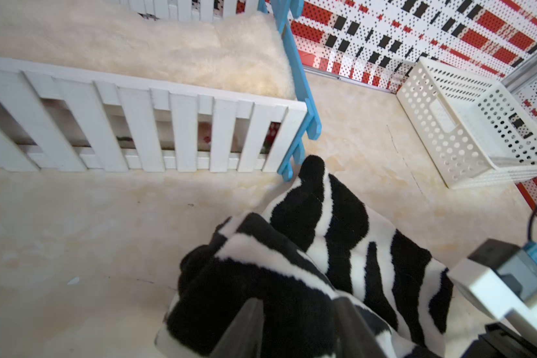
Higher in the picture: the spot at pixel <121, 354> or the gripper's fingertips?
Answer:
The gripper's fingertips.
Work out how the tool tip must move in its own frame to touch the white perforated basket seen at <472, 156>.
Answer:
29.9 centimetres to the right / 3.4 centimetres down / 28.6 centimetres forward.
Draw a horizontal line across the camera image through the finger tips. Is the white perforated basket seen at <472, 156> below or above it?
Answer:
Above.
